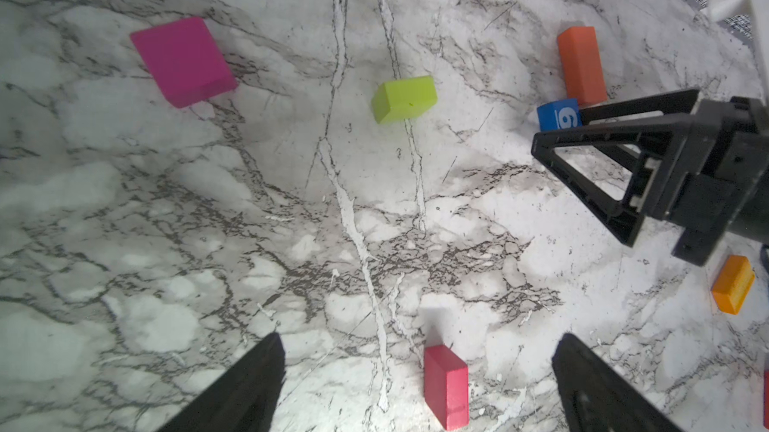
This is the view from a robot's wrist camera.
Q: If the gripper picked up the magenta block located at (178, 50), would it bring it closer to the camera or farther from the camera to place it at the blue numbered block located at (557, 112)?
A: Farther
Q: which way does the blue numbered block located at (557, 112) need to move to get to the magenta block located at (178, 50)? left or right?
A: Left
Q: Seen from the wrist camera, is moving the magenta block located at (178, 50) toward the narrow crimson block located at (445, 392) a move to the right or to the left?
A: Right
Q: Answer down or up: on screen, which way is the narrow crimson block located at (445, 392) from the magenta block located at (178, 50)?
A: Down
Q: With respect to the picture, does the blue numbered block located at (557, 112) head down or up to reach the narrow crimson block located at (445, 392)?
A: Down
